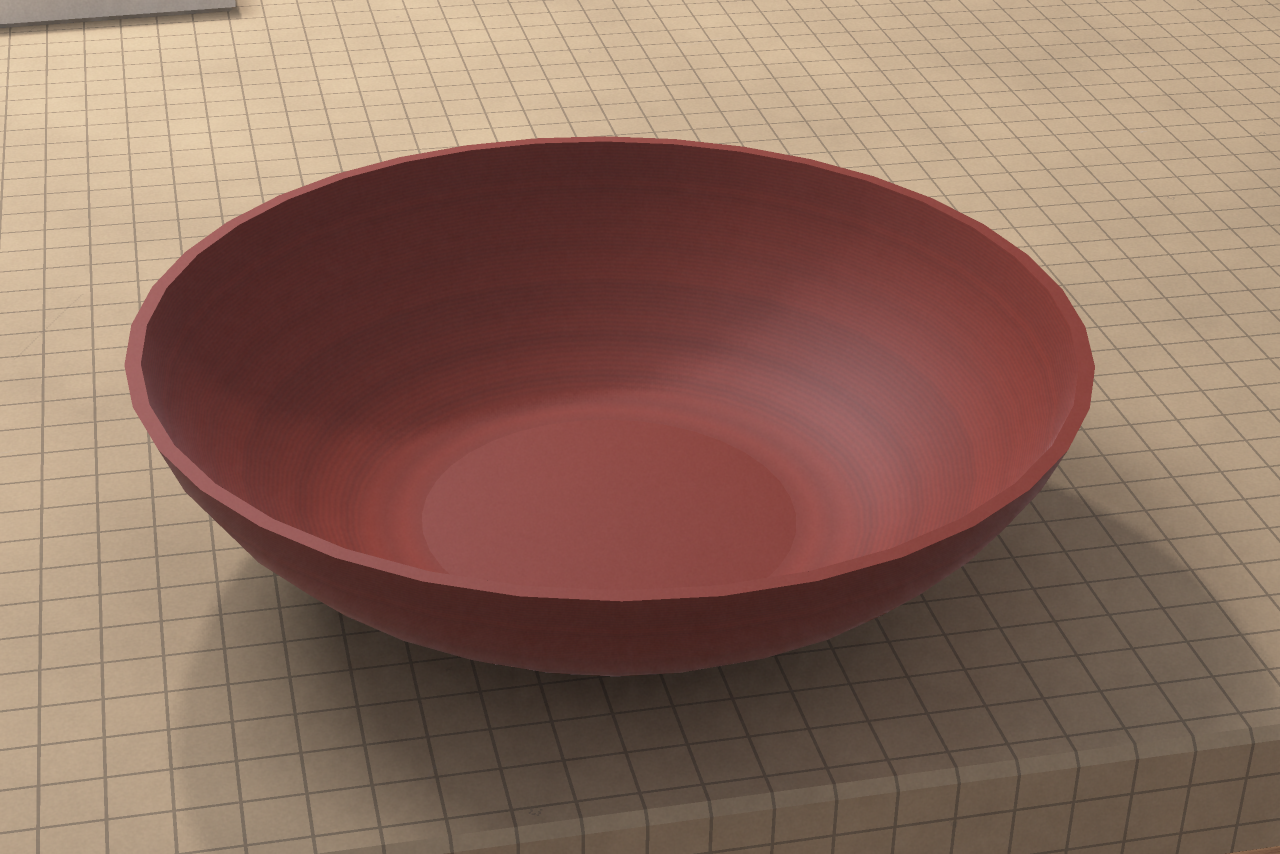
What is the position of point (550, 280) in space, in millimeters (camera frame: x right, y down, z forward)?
(-20, -33, 506)

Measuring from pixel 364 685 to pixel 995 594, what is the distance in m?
0.125

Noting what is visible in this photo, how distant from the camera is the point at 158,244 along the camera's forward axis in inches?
22.27

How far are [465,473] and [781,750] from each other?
0.345 feet

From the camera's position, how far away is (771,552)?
44.2 centimetres

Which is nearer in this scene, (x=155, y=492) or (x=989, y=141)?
(x=155, y=492)

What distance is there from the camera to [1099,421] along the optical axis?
49.7 centimetres

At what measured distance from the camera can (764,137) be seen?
0.631m

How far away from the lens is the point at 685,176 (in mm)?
507

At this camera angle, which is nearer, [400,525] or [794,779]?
[794,779]

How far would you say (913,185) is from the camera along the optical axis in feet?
1.985

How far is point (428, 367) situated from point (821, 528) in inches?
3.87

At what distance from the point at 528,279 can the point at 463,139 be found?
0.133m

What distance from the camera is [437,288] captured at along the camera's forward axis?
497 mm

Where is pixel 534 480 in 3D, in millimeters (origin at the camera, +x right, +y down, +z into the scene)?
(-22, 11, 464)

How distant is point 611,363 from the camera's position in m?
0.499

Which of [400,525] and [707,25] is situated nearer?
[400,525]
